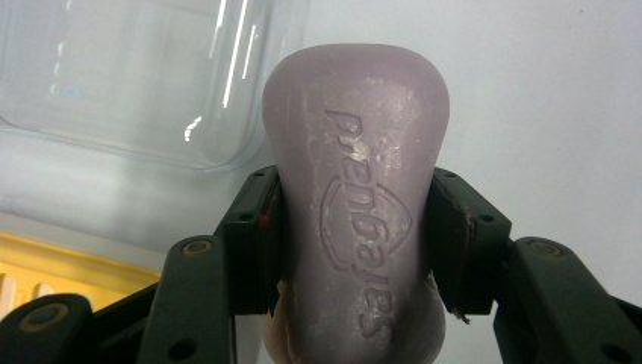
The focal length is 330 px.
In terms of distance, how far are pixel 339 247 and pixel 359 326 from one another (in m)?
0.02

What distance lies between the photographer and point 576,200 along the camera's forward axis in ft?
0.46

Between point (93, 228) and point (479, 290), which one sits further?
point (93, 228)

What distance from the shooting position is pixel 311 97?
73mm

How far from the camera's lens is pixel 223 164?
0.15 m

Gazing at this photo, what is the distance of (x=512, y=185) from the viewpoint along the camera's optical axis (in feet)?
0.46

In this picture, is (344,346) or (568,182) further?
(568,182)

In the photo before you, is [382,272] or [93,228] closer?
[382,272]

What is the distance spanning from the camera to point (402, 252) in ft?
0.23

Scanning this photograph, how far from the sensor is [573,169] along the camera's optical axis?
0.454 ft

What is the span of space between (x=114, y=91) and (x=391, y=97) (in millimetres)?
134

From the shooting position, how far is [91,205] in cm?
15.0

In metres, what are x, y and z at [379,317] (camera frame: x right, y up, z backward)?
(0.012, -0.028, -0.069)

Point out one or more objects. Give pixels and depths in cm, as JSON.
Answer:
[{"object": "lilac soap bar", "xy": [356, 205], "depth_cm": 7.1}]

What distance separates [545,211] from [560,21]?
7.9 centimetres

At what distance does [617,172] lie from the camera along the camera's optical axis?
13.8 cm

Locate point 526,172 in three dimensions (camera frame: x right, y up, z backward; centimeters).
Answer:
(8.8, 0.4, -14.0)

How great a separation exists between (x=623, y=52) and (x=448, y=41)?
0.233 ft
